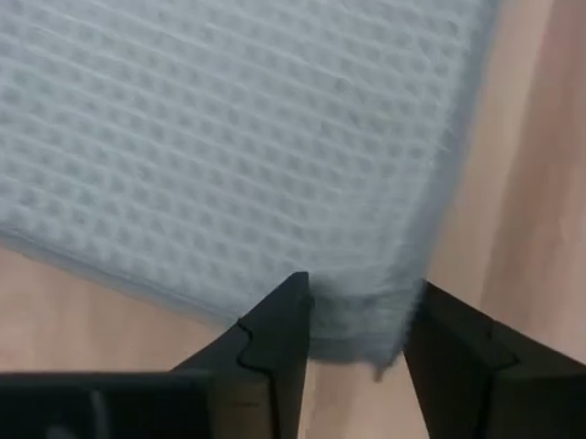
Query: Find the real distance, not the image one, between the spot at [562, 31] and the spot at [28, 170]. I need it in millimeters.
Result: 174 millimeters
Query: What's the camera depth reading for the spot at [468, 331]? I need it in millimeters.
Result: 69 millimeters
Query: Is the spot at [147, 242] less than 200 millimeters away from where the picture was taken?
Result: Yes
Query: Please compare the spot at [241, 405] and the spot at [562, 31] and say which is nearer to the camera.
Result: The spot at [241, 405]
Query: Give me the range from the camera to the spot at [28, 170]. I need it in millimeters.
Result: 127 millimeters
